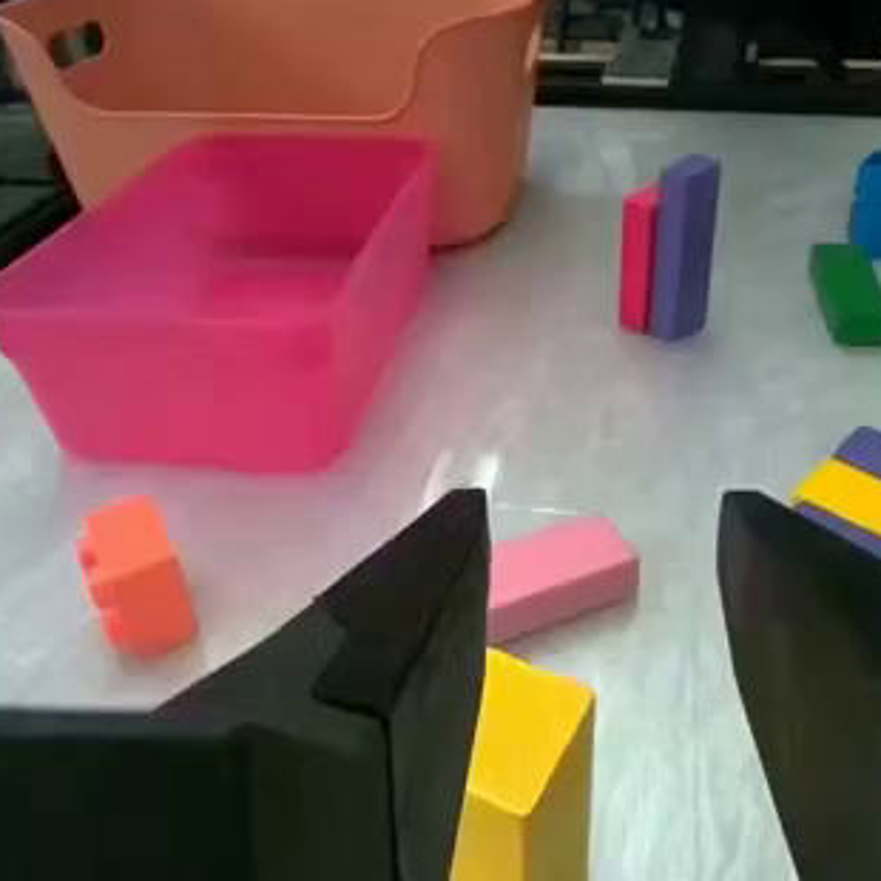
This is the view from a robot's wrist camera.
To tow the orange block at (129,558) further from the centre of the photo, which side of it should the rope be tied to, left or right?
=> left
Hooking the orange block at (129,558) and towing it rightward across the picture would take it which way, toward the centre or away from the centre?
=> toward the centre
